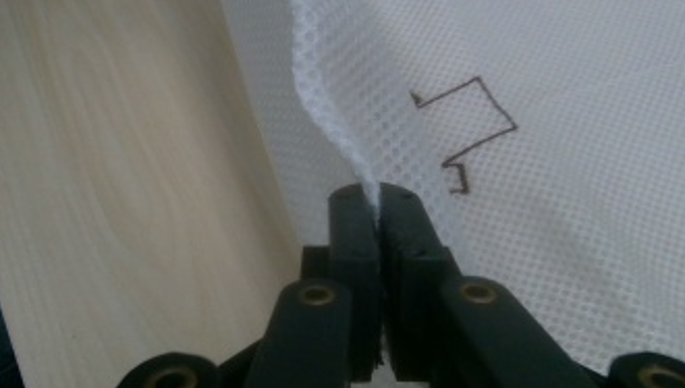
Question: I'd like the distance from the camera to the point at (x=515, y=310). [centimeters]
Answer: 6.7 cm.

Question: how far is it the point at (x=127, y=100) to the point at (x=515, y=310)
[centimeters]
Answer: 20.4 cm.

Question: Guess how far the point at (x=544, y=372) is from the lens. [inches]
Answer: 2.1 in.

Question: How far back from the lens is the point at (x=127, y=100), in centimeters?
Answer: 21.2 cm.

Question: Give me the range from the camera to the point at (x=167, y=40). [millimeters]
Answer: 227 mm.

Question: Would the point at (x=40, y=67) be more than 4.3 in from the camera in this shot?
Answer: Yes.

